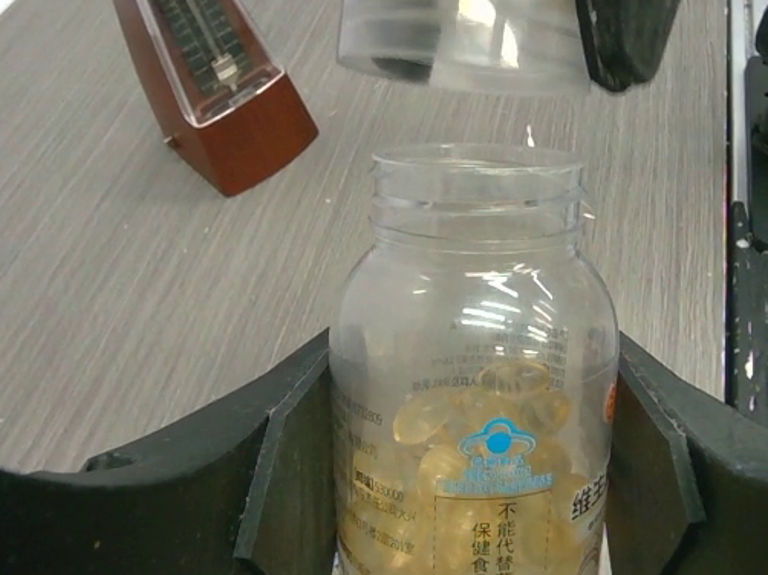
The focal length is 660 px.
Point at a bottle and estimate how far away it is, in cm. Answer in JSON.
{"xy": [475, 324], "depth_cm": 9.6}
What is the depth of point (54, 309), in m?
0.454
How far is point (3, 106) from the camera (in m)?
0.578
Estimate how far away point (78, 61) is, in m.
0.609
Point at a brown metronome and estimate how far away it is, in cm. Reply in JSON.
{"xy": [231, 113], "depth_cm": 46.7}
